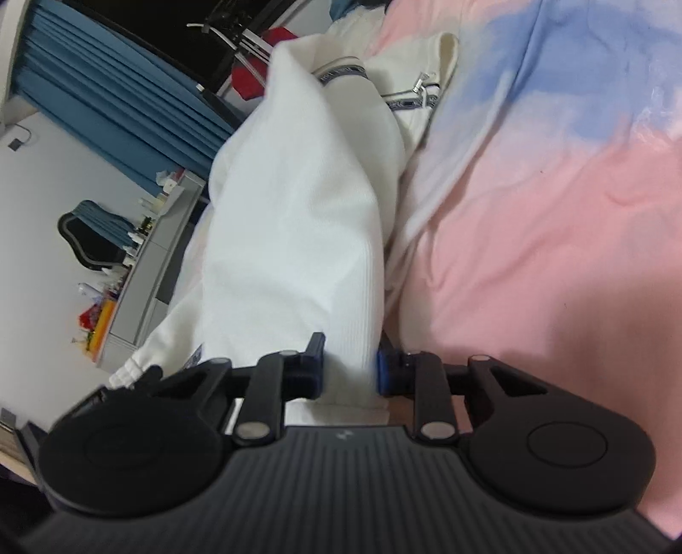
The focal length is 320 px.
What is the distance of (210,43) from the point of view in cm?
141.5

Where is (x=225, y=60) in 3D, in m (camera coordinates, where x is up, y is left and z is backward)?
(1.251, 0.738, -1.509)

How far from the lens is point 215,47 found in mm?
1437

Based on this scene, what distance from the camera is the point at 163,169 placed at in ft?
6.35

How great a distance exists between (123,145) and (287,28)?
4.738 feet

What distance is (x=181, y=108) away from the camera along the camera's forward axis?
167.6cm

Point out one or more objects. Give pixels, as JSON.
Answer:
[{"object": "desk", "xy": [149, 272]}]

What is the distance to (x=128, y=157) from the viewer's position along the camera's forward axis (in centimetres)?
183.3

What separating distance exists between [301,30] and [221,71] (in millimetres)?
599

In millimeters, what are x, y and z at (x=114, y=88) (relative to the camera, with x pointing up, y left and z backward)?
(1222, 1585, -1461)

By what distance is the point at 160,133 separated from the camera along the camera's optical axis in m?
1.74

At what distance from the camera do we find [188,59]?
1472mm

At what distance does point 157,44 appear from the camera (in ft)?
4.43
